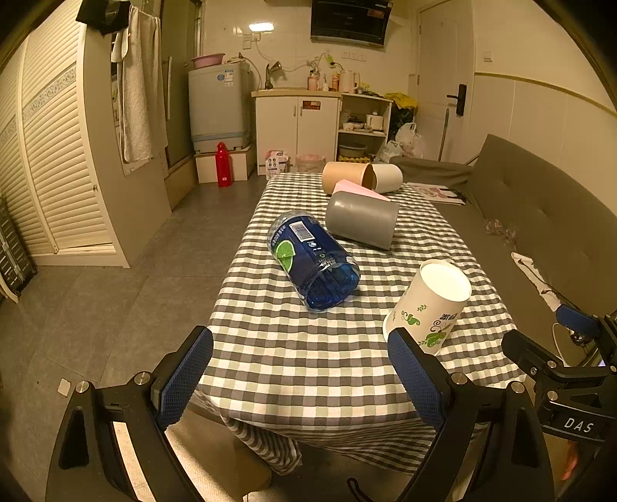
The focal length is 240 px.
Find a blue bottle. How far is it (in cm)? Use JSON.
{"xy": [322, 270], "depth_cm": 21.3}
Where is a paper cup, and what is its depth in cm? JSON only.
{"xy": [438, 293], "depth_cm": 15.9}
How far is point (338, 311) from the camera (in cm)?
25.1
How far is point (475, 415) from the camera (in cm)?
4.6
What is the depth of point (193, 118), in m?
1.592
